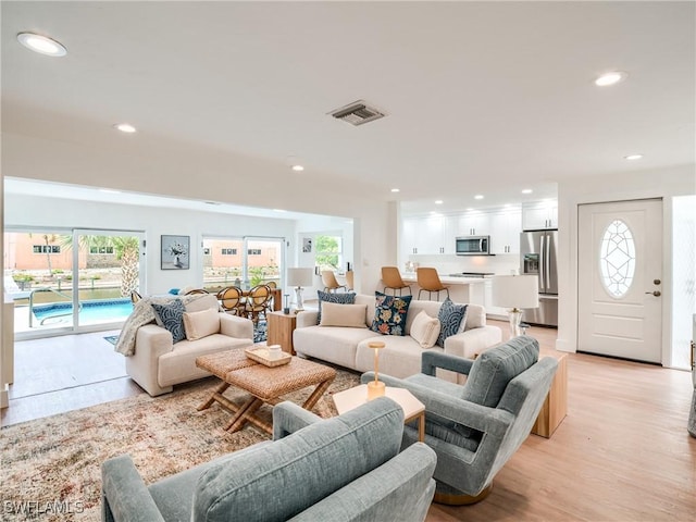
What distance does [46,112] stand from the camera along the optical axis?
2.59 meters

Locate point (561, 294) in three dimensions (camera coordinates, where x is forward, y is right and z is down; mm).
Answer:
(5086, 3038, 472)

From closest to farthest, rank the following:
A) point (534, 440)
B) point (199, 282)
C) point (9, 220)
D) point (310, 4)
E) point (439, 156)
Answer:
point (310, 4) < point (534, 440) < point (439, 156) < point (9, 220) < point (199, 282)

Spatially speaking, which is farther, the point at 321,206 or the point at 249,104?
the point at 321,206

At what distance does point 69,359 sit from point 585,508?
222 inches

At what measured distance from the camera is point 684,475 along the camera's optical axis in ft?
7.31

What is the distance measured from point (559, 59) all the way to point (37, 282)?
7.90m

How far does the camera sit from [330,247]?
1054cm

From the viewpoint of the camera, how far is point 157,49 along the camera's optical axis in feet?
5.88

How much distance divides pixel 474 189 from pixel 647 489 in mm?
4213

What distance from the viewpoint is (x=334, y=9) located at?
4.89 ft

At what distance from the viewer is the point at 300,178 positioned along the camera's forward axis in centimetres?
482

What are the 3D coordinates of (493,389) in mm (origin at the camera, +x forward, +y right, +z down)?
(1770, 718, 637)

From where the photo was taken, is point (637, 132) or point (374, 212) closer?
point (637, 132)

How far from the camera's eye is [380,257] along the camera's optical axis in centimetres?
668

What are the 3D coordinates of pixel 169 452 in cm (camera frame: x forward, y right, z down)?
(245, -123, 132)

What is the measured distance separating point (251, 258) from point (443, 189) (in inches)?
226

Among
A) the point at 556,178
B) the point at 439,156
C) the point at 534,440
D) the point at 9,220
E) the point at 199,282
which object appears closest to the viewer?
the point at 534,440

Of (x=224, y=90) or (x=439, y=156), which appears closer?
(x=224, y=90)

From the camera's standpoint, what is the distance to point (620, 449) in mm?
2514

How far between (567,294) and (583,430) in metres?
2.68

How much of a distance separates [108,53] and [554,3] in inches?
82.5

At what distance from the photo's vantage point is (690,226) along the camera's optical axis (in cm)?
423
